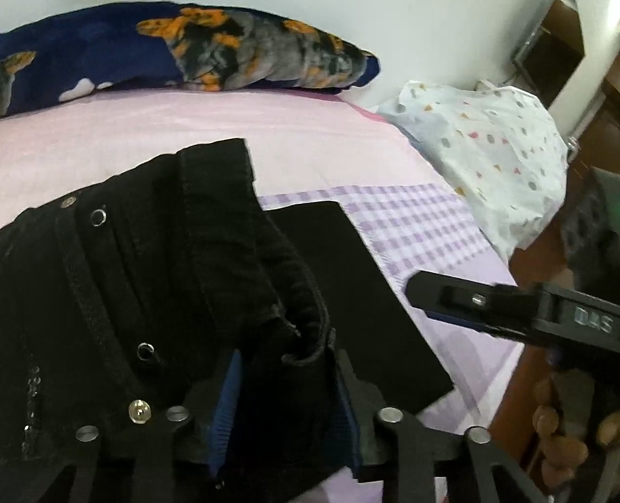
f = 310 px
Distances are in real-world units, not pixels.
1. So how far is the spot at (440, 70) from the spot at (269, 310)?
Between the spot at (440, 70) and the spot at (269, 310), the distance is 40.0 inches.
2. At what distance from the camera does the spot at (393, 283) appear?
The z-distance from the camera to the spot at (393, 283) is 11.2 inches.
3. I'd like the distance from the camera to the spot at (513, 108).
The spot at (513, 108) appears at a camera distance of 32.8 inches.
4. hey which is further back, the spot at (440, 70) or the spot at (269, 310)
Depth comparison of the spot at (440, 70) and the spot at (269, 310): the farther is the spot at (440, 70).
